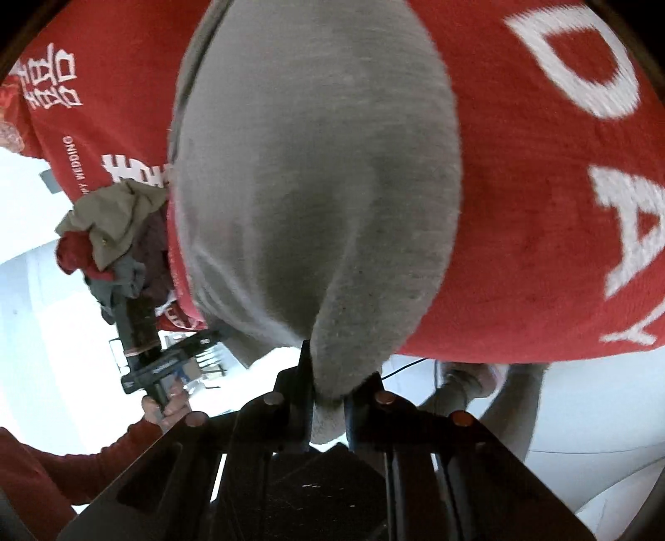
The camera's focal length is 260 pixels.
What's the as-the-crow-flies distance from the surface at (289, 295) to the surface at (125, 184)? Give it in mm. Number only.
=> 886
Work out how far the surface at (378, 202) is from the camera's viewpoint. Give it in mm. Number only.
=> 70
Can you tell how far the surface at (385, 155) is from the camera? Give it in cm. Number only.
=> 6.5
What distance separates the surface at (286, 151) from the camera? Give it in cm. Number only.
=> 8.7
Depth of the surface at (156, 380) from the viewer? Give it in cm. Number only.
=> 25.5
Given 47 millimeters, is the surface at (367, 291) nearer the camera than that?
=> No.
